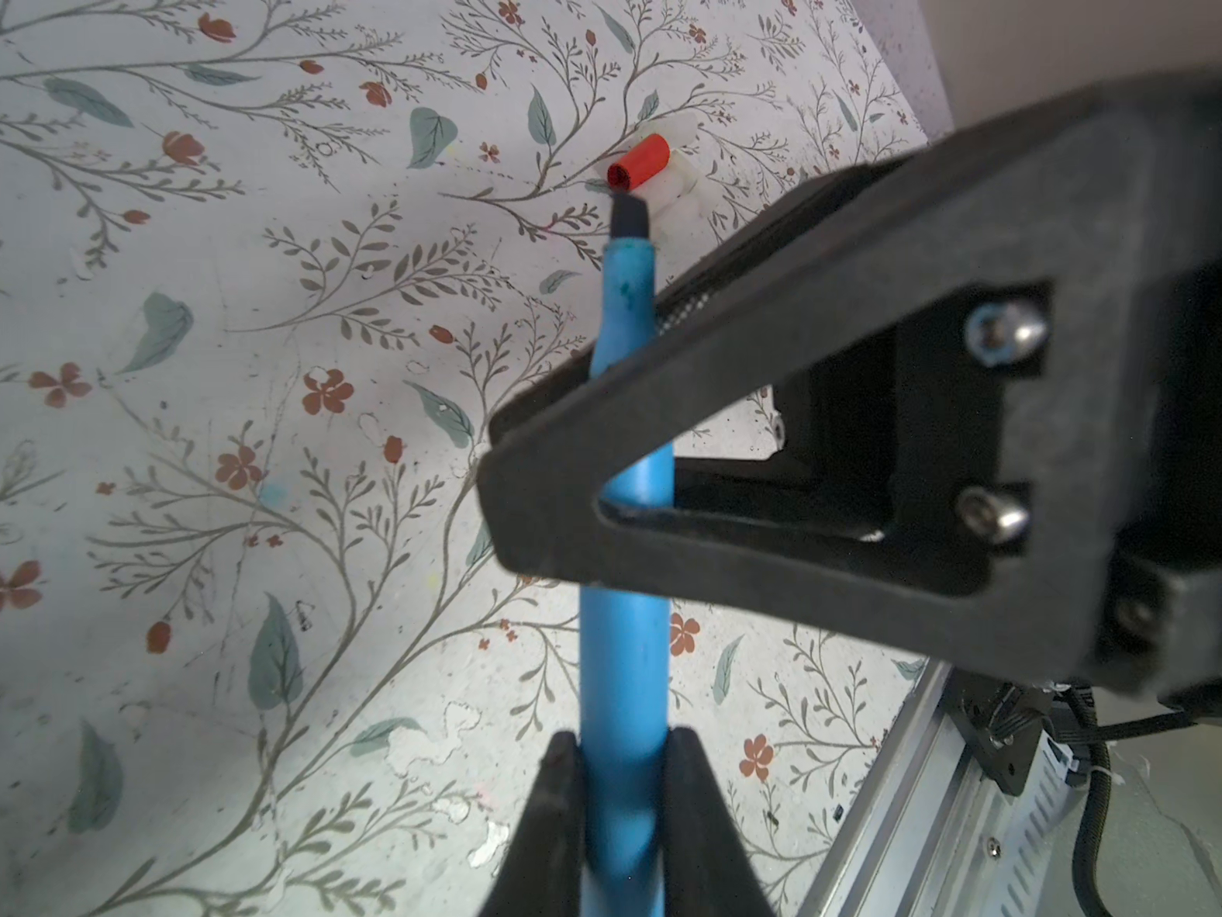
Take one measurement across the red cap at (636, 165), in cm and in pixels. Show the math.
Actual size ~ 3.9 cm
Opposite edges: (609, 186), (667, 143)
Apparent size = sqrt((667 - 609)**2 + (186 - 143)**2) = 72 px
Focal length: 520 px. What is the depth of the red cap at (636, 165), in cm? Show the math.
Distance from the camera = focal length * actual size / apparent size = 520 * 3.9 / 72 = 28.2 cm
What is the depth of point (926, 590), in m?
0.07
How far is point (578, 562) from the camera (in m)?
0.07
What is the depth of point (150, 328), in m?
0.17
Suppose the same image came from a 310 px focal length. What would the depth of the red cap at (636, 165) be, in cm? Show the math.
Distance from the camera = focal length * actual size / apparent size = 310 * 3.9 / 72 = 16.8 cm
